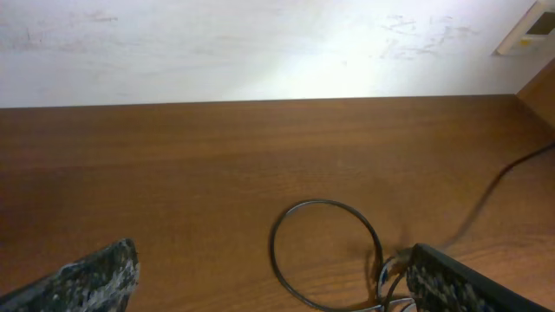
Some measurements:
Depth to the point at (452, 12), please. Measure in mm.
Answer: 590 millimeters.
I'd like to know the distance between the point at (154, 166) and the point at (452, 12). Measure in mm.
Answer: 672 millimeters.
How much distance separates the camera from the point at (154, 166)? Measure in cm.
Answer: 48.0 centimeters.
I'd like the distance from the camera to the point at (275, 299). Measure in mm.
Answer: 378 millimeters.
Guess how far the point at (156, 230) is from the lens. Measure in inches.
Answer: 16.2 inches.
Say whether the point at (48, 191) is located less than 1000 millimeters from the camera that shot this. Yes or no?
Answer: Yes.
